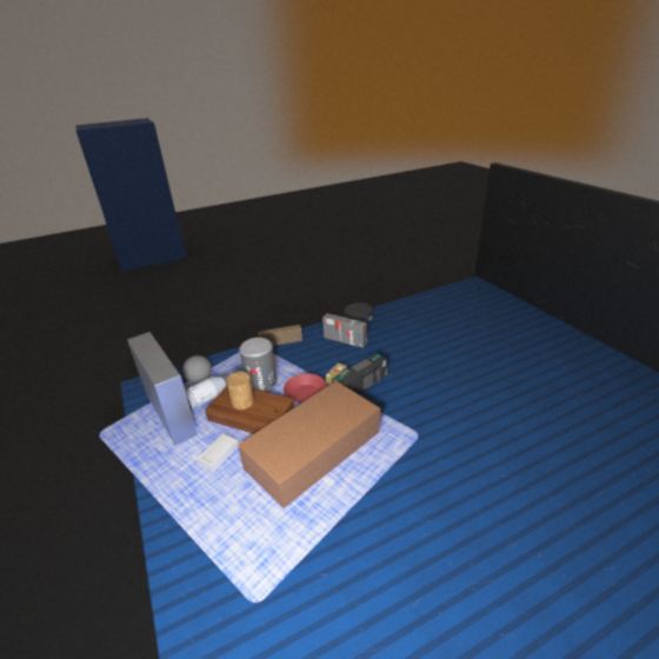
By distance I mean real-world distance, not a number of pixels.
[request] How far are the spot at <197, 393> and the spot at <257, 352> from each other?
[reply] Approximately 16.0 cm
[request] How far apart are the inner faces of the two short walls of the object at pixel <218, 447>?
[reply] Approximately 6.5 cm
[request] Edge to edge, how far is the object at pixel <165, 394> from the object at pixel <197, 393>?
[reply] Approximately 1.1 cm
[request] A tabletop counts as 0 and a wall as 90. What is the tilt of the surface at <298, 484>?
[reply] Approximately 90 degrees
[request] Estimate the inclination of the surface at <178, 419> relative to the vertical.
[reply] Approximately 0 degrees
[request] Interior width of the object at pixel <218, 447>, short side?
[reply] Approximately 3.0 cm
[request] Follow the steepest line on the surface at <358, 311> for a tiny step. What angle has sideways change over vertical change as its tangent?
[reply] Approximately 88 degrees
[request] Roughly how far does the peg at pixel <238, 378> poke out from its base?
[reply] Approximately 6.4 cm
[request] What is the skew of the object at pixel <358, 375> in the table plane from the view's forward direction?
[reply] Approximately 52 degrees
